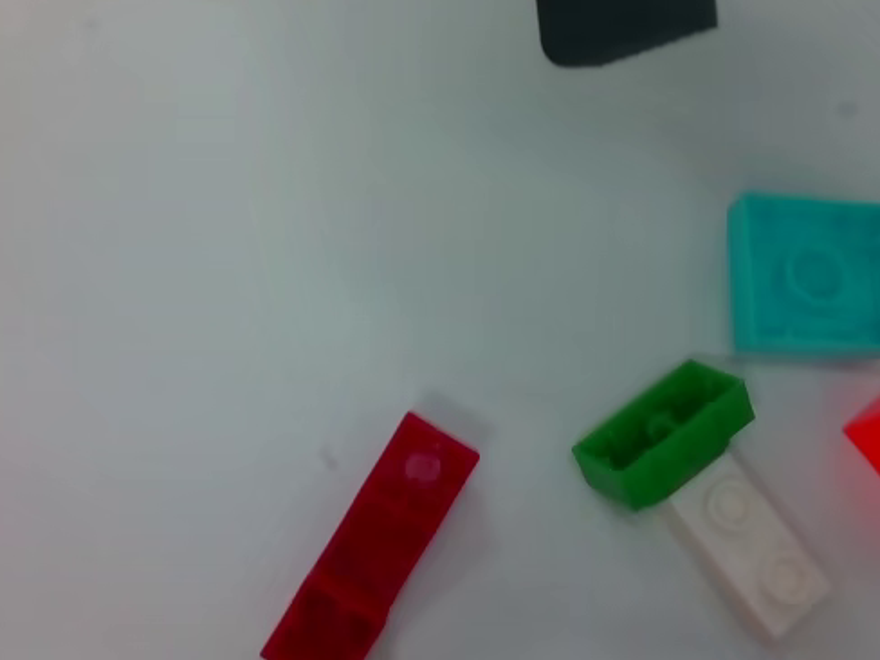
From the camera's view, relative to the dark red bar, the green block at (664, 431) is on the right.
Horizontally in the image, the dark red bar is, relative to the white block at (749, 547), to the left.
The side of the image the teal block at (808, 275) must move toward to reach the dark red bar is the left.
